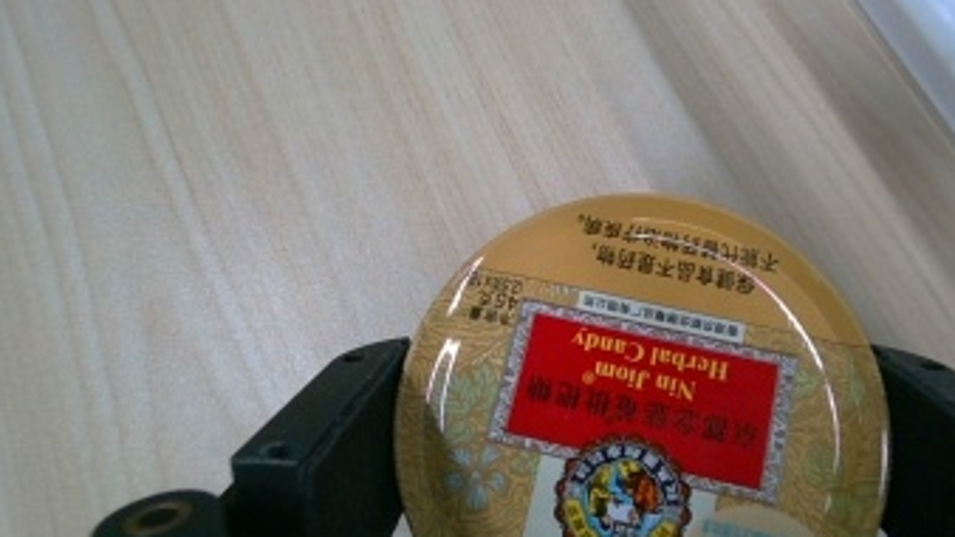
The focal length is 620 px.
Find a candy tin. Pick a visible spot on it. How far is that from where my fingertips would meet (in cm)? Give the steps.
Where the fingertips would meet: pixel (618, 366), depth ≈ 11.2 cm
Candy tin: pixel (642, 408), depth ≈ 7.9 cm
Ahead = object depth - fingertip depth = 7.9 - 11.2 = -3.3 cm
Right of the fingertips ≈ 0.0 cm
Down from the fingertips ≈ 0.3 cm
Straight-line distance = √(ahead² + right² + down²) = √((-3.3)² + 0.0² + 0.3²) = 3.3 cm
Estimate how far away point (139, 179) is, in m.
0.133
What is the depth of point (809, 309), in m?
0.081
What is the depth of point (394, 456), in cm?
8.5
